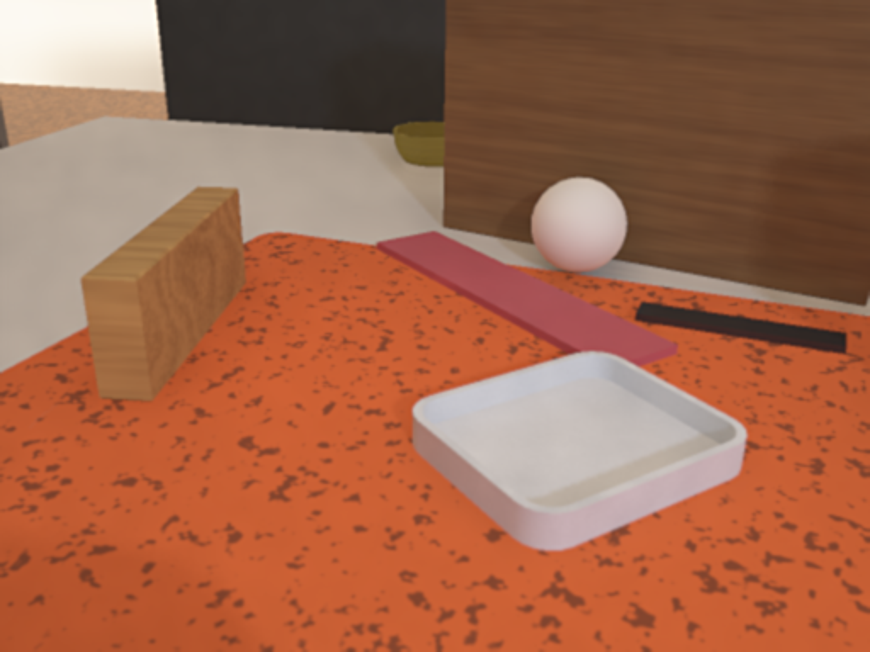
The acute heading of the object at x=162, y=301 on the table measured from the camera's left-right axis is 85 deg.
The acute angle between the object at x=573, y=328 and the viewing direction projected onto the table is 34 deg.
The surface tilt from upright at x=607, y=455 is 90 deg.
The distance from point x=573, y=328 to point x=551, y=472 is 9.4 cm.
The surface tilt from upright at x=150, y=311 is 0 deg.
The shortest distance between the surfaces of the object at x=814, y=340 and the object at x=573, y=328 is 0.8 cm.
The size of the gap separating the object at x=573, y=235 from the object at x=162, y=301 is 12.0 cm.
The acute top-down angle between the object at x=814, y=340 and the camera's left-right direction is 22 deg.
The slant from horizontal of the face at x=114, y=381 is 90 deg.
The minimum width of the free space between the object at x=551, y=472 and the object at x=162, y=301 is 8.3 cm.
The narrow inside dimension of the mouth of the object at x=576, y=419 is 6.0 cm.
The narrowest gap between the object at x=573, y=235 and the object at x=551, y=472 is 8.5 cm.
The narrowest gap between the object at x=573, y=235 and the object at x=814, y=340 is 3.0 cm.
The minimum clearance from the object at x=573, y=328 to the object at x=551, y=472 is 0.5 cm.
